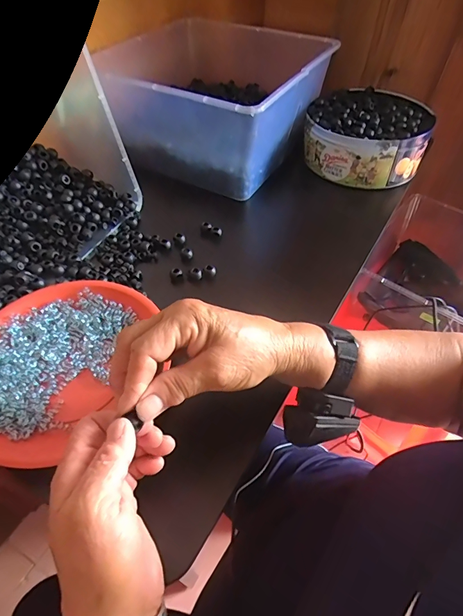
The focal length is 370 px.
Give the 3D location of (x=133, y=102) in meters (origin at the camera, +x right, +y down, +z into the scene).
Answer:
(-0.135, -0.282, 0.511)

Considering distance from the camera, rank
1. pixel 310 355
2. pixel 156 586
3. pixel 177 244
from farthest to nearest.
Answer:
pixel 177 244
pixel 310 355
pixel 156 586

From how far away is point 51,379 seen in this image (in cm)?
35.7

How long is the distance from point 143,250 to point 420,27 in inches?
24.82

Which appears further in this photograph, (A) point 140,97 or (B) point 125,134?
(B) point 125,134

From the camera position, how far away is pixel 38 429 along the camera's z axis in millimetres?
327

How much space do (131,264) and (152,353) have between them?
243 mm

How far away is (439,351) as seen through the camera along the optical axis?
1.054ft

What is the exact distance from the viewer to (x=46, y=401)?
343mm

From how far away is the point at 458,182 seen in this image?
42.43 inches

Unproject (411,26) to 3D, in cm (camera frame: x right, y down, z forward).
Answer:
(31.3, -49.1, 65.0)

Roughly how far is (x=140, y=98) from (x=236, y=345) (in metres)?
0.415

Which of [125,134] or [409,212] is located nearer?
[125,134]

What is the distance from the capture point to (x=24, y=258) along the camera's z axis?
453 mm

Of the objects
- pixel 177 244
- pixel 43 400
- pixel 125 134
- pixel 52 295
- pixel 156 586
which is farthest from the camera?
pixel 125 134

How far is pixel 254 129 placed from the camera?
459mm

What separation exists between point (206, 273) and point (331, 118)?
1.053ft

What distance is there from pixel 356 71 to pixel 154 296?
63.2 cm

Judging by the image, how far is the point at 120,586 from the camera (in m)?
0.185

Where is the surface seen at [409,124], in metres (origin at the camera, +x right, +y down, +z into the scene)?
(0.273, -0.281, 0.571)

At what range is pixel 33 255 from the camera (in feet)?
1.496

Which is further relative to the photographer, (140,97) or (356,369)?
(140,97)

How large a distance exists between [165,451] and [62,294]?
0.223 metres
